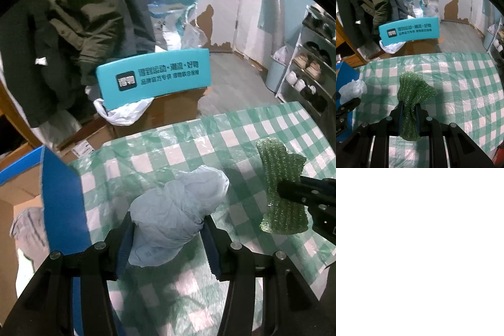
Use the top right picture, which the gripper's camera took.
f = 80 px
Is the checked worktop at (x=464, y=80) or the point at (x=428, y=120) the nearer one? Use a full sentence. -> Out of the checked worktop at (x=464, y=80) and the point at (x=428, y=120), closest to the camera is the point at (x=428, y=120).
What depth would a depth sensor at the camera report for the green sparkly cloth at (x=415, y=89)? Use a full sentence. -> From the viewpoint of this photo, the green sparkly cloth at (x=415, y=89) is 11.8 centimeters away.
What's the camera depth reading for the point at (x=384, y=115)? Use a full sentence. -> Along the camera's viewing axis, the point at (x=384, y=115) is 21.9 centimeters out.
